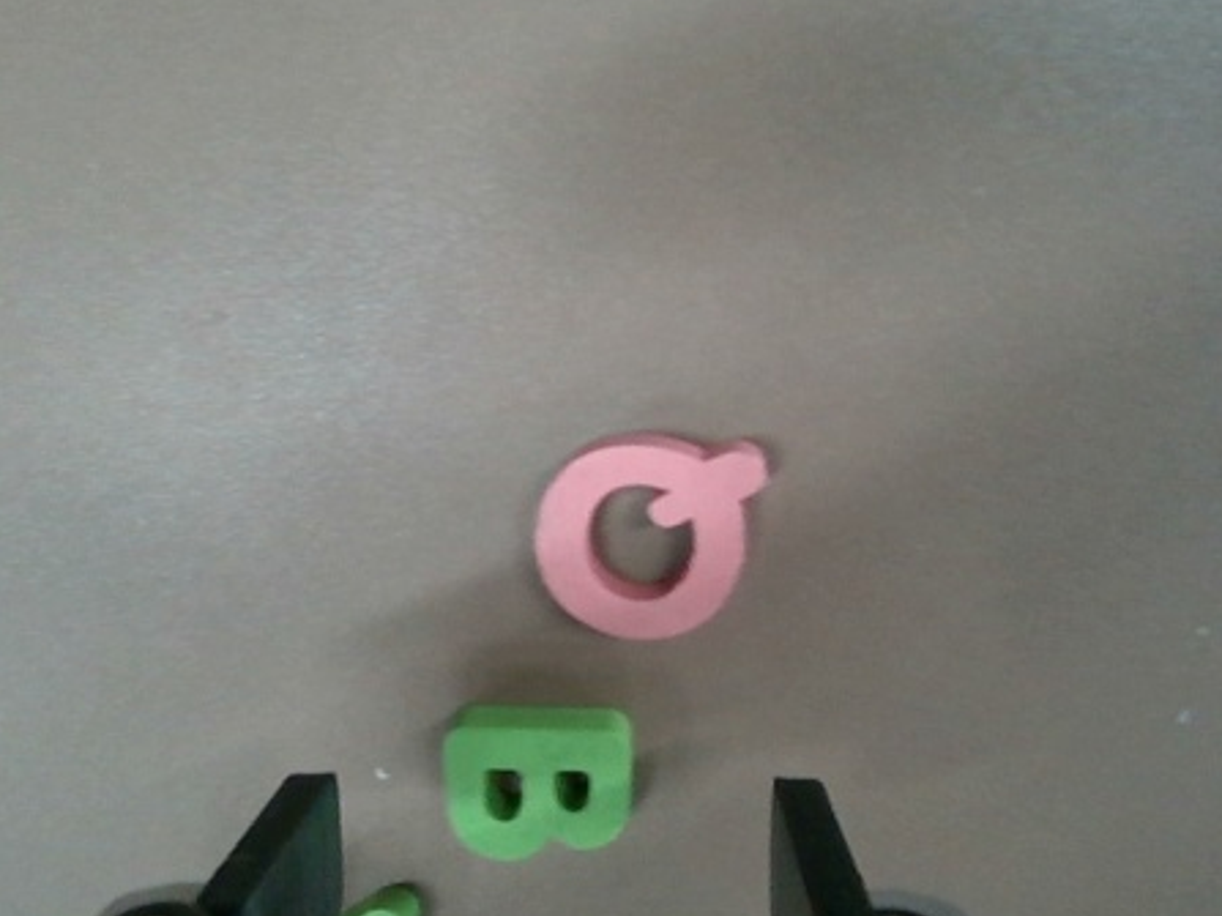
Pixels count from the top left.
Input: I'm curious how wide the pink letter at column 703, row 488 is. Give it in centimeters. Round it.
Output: Somewhere near 3 cm.
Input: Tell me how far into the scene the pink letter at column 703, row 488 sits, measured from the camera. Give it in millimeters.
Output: Somewhere near 164 mm.
